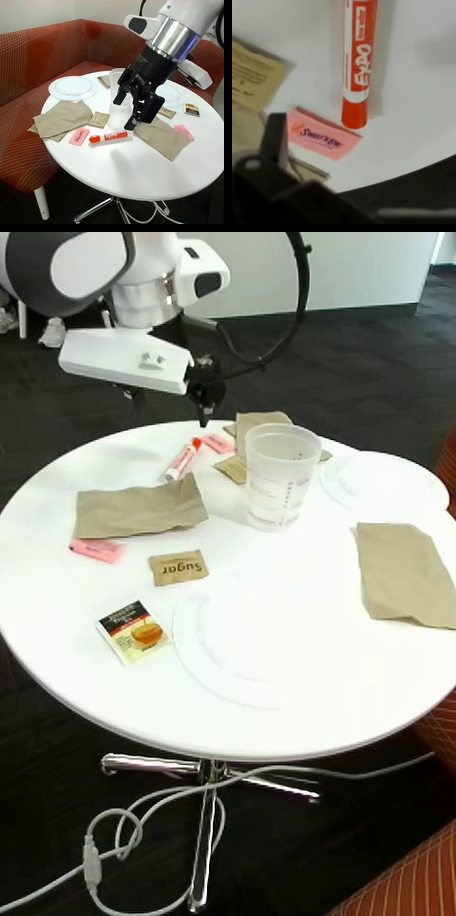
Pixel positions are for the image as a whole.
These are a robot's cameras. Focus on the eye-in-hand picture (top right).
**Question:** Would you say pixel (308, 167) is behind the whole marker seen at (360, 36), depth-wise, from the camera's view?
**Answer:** Yes.

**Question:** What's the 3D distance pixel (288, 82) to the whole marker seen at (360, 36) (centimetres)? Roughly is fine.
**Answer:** 7 centimetres.

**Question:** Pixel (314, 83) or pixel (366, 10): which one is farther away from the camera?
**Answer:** Pixel (314, 83).

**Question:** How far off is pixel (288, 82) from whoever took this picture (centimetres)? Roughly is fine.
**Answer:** 25 centimetres.

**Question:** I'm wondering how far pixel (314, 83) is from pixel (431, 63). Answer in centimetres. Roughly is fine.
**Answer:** 8 centimetres.

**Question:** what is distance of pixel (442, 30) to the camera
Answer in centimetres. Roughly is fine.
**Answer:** 23 centimetres.

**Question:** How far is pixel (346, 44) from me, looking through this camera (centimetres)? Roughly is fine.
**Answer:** 22 centimetres.

